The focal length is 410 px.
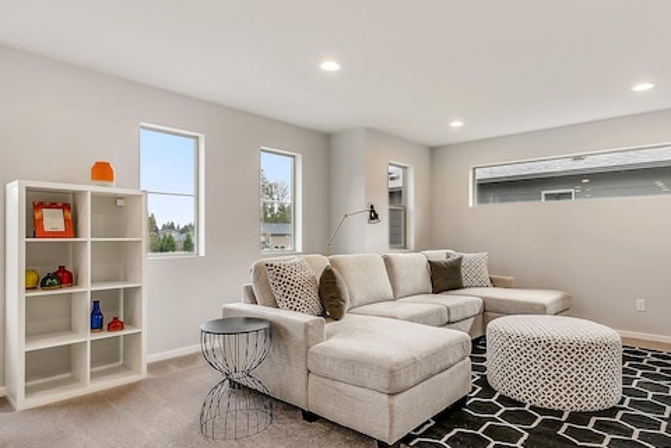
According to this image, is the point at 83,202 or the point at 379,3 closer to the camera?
the point at 379,3

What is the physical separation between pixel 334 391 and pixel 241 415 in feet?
2.41

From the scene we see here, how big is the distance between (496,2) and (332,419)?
101 inches

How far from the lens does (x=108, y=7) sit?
8.58ft

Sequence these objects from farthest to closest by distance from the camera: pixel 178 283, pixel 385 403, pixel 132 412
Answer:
pixel 178 283 > pixel 132 412 > pixel 385 403

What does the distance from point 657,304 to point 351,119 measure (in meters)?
3.92

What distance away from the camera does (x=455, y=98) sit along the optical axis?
13.0 feet

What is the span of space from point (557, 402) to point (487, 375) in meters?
0.59

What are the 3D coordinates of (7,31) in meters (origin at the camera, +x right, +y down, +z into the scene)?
(-2.14, -1.27, 3.00)

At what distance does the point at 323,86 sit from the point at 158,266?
2.23 meters

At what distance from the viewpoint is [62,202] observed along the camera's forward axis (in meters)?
3.42

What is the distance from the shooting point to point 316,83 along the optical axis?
371 centimetres

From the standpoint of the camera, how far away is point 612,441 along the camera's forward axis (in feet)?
6.83

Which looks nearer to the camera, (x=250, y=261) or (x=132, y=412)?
(x=132, y=412)

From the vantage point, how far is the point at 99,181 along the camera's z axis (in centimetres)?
337

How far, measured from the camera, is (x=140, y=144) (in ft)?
13.0

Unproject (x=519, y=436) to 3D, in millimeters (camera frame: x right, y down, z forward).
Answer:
(1039, 1193, 2194)

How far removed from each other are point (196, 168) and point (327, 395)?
2.82 m

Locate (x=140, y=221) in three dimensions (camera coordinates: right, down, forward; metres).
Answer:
(-1.54, -0.01, 3.49)

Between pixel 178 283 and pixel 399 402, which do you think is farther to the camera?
pixel 178 283

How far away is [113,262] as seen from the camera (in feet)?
12.0

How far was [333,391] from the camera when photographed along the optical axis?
2.33 metres

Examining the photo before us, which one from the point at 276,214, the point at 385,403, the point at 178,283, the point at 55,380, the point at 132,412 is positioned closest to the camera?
the point at 385,403
